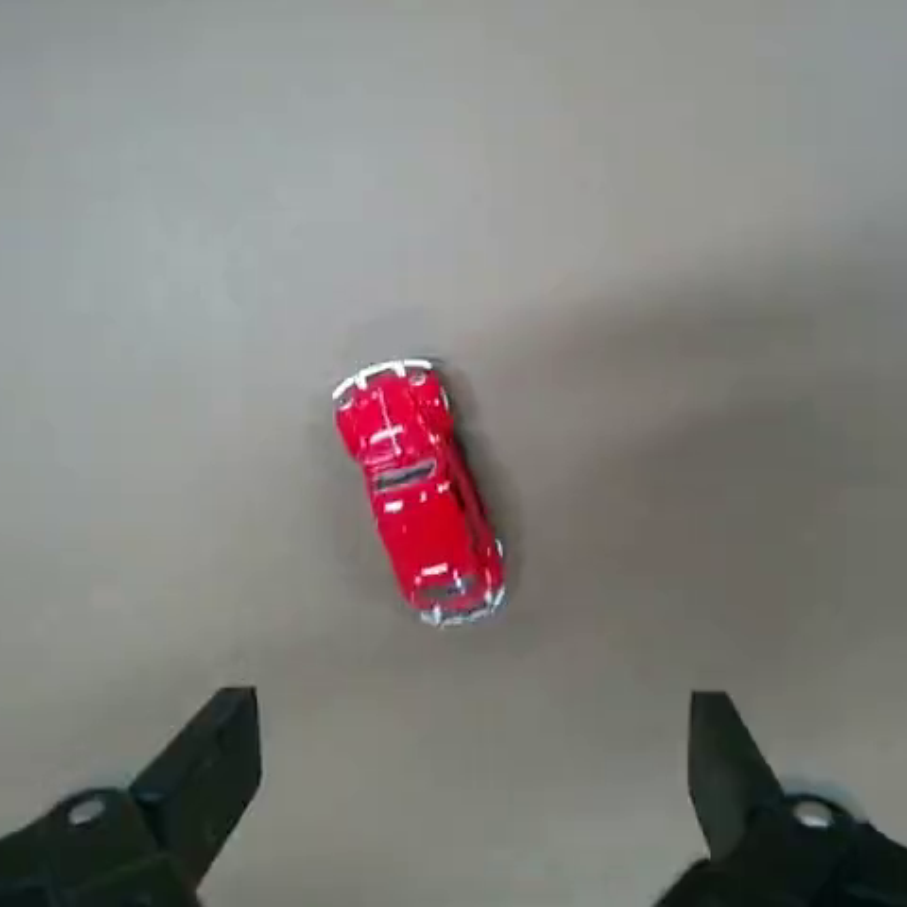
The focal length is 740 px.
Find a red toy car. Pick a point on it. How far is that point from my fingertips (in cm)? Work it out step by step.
Where the fingertips would meet: at (478, 701), depth ≈ 15.6 cm
Red toy car: at (390, 407), depth ≈ 29.2 cm
Forward = object depth - fingertip depth = 29.2 - 15.6 = 13.6 cm
Right of the fingertips ≈ -4.2 cm
Down from the fingertips ≈ -7.3 cm
Total distance = √(forward² + right² + down²) = √(13.6² + (-4.2)² + (-7.3)²) = 16.0 cm
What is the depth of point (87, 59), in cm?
27.4
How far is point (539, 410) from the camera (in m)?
0.311
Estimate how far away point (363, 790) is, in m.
0.358
